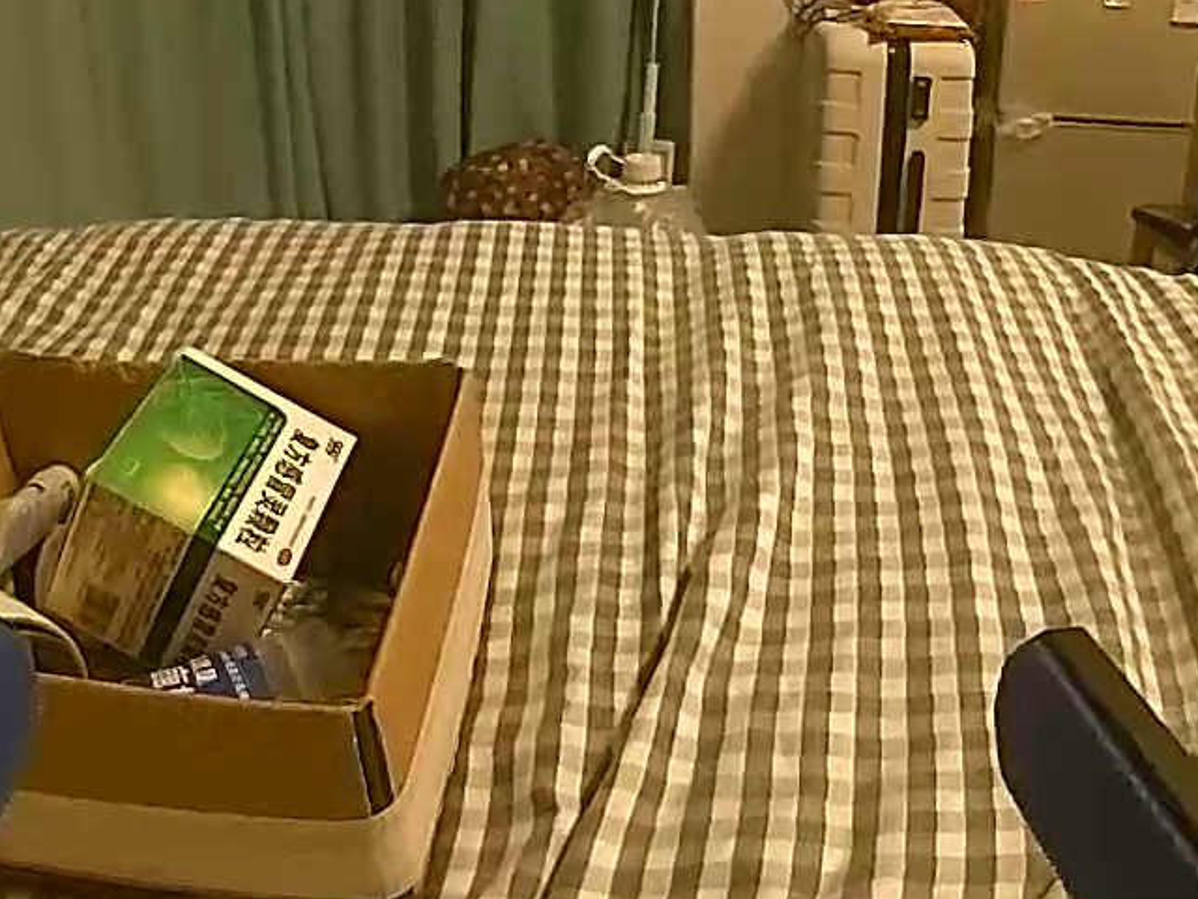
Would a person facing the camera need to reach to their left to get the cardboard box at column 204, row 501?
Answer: no
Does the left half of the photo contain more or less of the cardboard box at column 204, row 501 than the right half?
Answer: more
